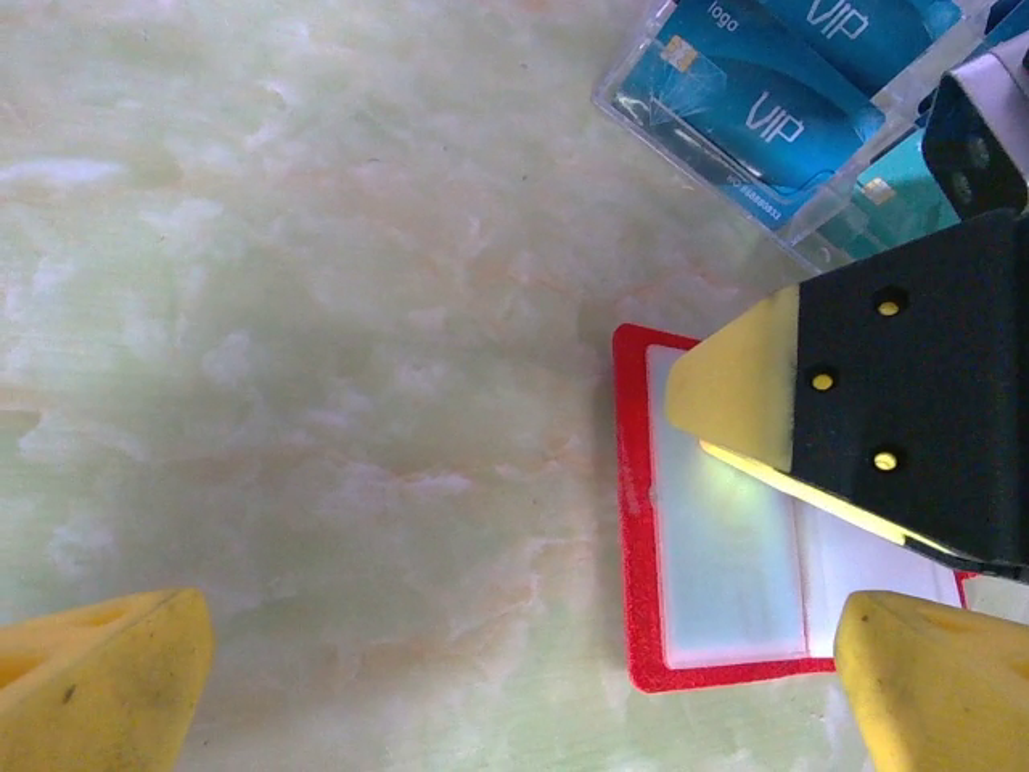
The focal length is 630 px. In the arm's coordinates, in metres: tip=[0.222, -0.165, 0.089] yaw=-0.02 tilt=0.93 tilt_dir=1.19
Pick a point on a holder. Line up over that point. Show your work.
Holder: pixel (635, 531)
Going straight down, the gripper lands at: (394, 592)
Error right in the picture ≈ 0.067 m
Error up in the picture ≈ 0.017 m
Picture right, in the arm's axes = (cos(yaw), sin(yaw)) = (cos(-0.02), sin(-0.02)) = (1.000, -0.020)
Picture up, in the arm's axes = (-sin(yaw), cos(yaw)) = (0.020, 1.000)
Move = error right × picture right + error up × picture up = 0.067 × (1.000, -0.020) + 0.017 × (0.020, 1.000) = (0.067, 0.016) m
Goal = tip + move = (0.222, -0.165) + (0.067, 0.016) = (0.289, -0.149) m
Distance to move = √(0.067² + 0.016²) = 0.069 m
Already lined up (within 0.02 m)? 0.069 ≥ 0.02, so no
